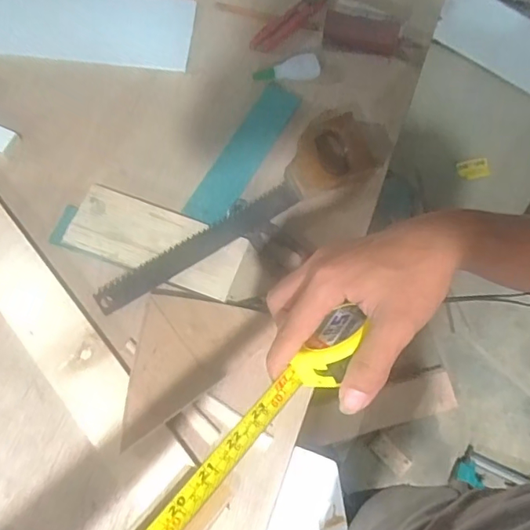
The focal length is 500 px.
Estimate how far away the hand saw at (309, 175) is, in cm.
59.6
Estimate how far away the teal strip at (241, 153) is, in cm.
64.1
